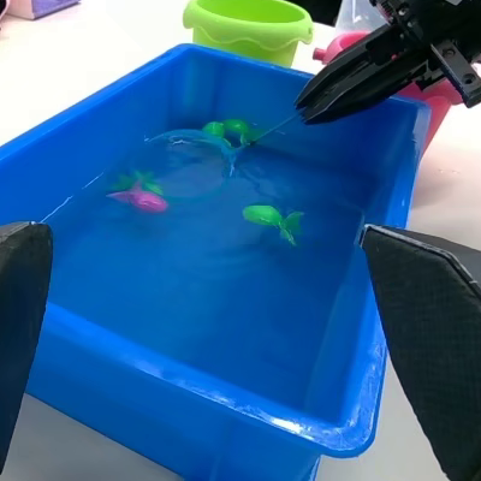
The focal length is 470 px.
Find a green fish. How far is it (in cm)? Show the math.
Location: (256, 214)
Endpoints: (244, 218), (299, 229)
Apparent span = sqrt((299 - 244)**2 + (229 - 218)**2) = 56 px
Actual span ~ 3.4 cm
Depth = focal length * actual span / apparent span = 470 * 3.4 / 56 = 28.5 cm
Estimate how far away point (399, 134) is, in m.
0.282
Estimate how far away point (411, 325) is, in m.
0.079
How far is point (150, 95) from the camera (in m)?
0.321
